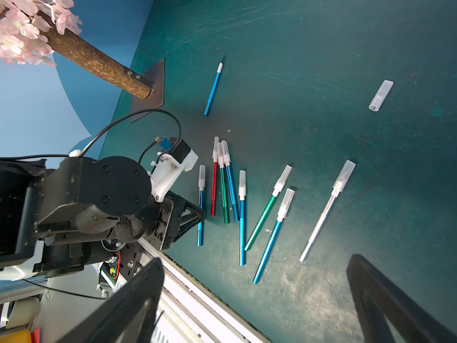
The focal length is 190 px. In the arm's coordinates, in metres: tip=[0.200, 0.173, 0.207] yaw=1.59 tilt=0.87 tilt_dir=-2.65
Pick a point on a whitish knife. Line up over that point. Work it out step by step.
Whitish knife: pixel (324, 213)
Where the gripper would land: (322, 241)
Error right in the image ~ 0.007 m
Error up in the image ~ 0.034 m
Image right, in the arm's axes = (cos(yaw), sin(yaw)) = (cos(1.59), sin(1.59)) = (-0.019, 1.000)
Image up, in the arm's axes = (-sin(yaw), cos(yaw)) = (-1.000, -0.019)
Move = error right * image right + error up * image up = 0.007 * (-0.019, 1.000) + 0.034 * (-1.000, -0.019) = (-0.034, 0.006) m
Goal = tip + move = (0.200, 0.173) + (-0.034, 0.006) = (0.166, 0.179) m
Length of the move = sqrt((-0.034)**2 + 0.006**2) = 0.035 m
Lined up before the move (within 0.02 m)? 0.035 >= 0.02, so no
